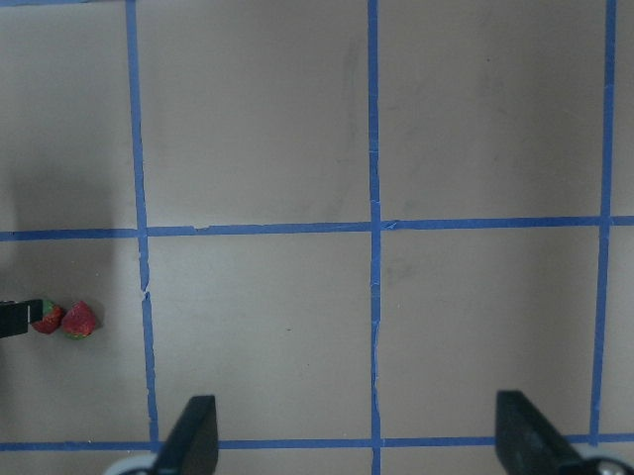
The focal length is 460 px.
Moving straight along its axis, the tool tip reaches the level of the strawberry at pixel [50, 324] after 29.7 centimetres.
The lateral shift required before the jaws line up with the strawberry at pixel [50, 324] is 28.7 centimetres to the left.
